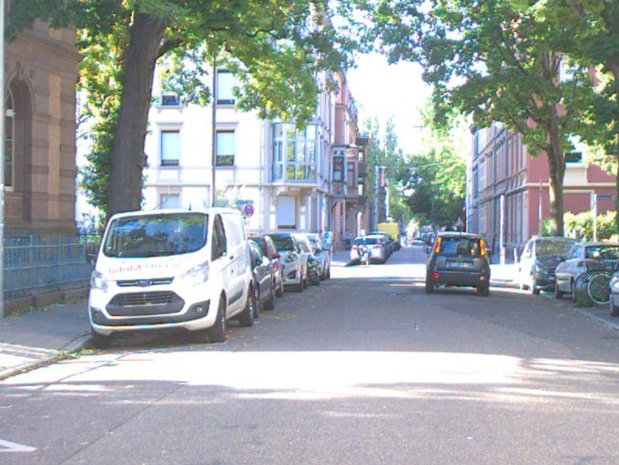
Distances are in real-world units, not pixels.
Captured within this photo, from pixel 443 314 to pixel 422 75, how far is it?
23.3 m

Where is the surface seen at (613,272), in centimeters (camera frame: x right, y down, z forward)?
(682, 84, 3024)

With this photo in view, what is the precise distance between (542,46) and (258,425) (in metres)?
32.7

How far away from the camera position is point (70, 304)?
26.6 m

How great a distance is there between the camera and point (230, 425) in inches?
425

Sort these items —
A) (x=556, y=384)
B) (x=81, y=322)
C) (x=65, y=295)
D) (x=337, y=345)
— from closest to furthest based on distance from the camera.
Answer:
(x=556, y=384) → (x=337, y=345) → (x=81, y=322) → (x=65, y=295)

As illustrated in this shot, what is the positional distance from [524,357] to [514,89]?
93.6 feet

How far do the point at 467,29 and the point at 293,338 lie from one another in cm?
2441

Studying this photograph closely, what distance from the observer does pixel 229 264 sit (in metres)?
20.8

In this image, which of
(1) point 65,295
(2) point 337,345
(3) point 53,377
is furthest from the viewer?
(1) point 65,295

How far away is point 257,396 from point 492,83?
32157 millimetres

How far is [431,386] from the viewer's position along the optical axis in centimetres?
1349

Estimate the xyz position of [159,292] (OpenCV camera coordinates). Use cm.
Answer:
(-216, 81, 1958)

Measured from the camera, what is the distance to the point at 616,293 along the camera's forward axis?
2780cm

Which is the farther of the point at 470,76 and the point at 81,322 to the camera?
the point at 470,76

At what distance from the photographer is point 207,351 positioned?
18096 millimetres

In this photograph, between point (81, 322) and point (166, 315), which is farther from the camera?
point (81, 322)

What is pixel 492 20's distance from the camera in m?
42.4

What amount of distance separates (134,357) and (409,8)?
101ft

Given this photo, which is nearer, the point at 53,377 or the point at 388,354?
the point at 53,377

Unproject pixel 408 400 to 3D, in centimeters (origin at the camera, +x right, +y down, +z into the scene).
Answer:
(90, 145, 1228)

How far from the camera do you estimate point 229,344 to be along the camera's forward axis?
19461 mm

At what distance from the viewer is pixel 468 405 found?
12002 mm
